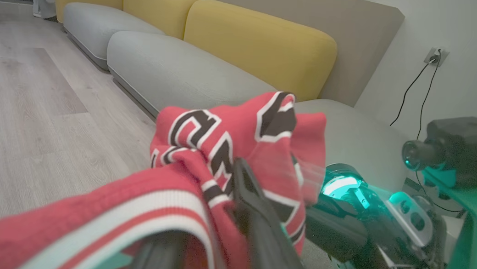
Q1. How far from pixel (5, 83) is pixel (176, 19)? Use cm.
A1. Taking depth into account, pixel (176, 19) and pixel (5, 83) are 125.1 centimetres apart.

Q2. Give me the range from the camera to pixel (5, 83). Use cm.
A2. In camera coordinates, pixel (5, 83) has a depth of 114.2 centimetres.

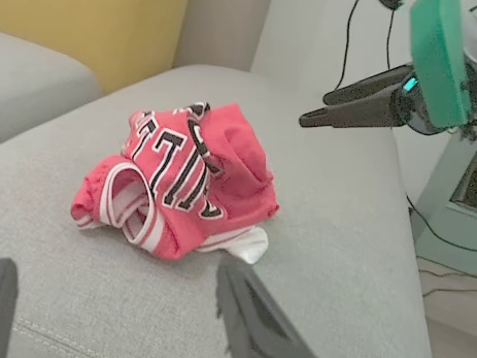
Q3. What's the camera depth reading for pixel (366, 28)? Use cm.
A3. Measured from the camera, pixel (366, 28) is 149.1 centimetres away.

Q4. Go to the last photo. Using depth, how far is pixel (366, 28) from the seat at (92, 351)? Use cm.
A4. Taking depth into account, pixel (366, 28) and the seat at (92, 351) are 133.1 centimetres apart.

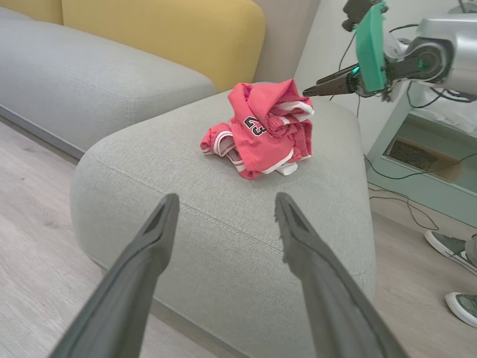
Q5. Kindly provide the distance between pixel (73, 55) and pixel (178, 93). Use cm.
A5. distance from pixel (73, 55) to pixel (178, 93) is roughly 37.4 centimetres

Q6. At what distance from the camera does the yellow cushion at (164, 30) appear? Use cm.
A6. The distance from the camera to the yellow cushion at (164, 30) is 112.0 centimetres.

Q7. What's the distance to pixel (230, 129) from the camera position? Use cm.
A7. Looking through the camera, pixel (230, 129) is about 40.5 centimetres away.

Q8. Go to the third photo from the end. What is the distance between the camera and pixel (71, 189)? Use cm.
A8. Looking through the camera, pixel (71, 189) is about 73.5 centimetres away.

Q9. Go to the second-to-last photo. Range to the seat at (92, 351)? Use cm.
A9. The depth of the seat at (92, 351) is 35.5 centimetres.

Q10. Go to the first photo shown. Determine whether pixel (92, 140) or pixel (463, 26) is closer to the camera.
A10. Between pixel (463, 26) and pixel (92, 140), the nearer to the camera turns out to be pixel (92, 140).

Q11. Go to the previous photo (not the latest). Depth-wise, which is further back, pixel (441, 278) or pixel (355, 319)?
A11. Checking pixel (441, 278) against pixel (355, 319), the farther from the camera turns out to be pixel (441, 278).

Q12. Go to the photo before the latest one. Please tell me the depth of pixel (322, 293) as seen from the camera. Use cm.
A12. The photo places pixel (322, 293) at a depth of 46.4 centimetres.

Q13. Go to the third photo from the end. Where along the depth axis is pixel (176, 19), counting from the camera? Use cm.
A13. From where the picture was taken, pixel (176, 19) is about 182.0 centimetres away.

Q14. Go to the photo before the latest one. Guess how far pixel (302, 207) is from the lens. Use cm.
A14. Pixel (302, 207) lies at roughly 61.0 centimetres from the camera.

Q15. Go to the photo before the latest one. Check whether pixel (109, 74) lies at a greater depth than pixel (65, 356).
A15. yes

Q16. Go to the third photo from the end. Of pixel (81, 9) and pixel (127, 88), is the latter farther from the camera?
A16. no

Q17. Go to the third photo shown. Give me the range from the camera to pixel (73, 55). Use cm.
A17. The camera's distance to pixel (73, 55) comes out to 78.2 centimetres.

